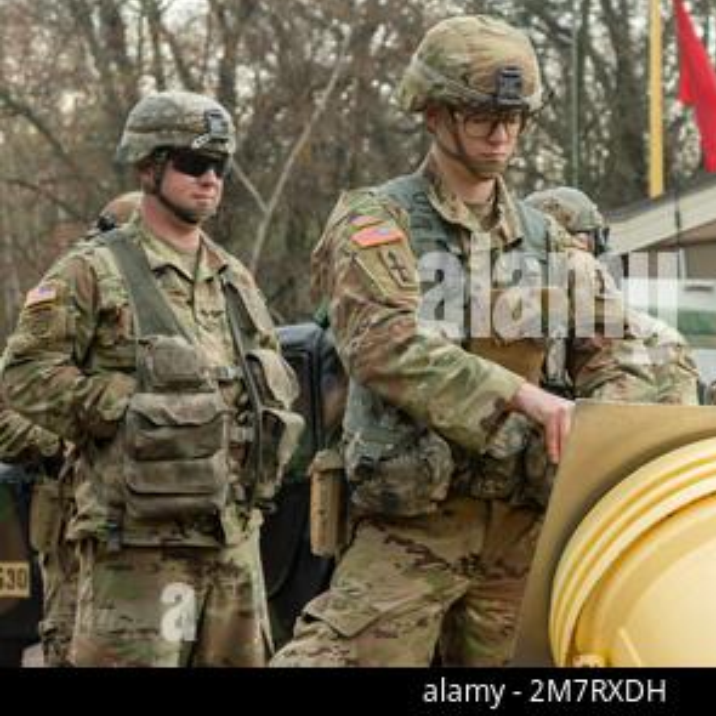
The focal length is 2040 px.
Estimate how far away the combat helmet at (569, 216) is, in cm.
794.1
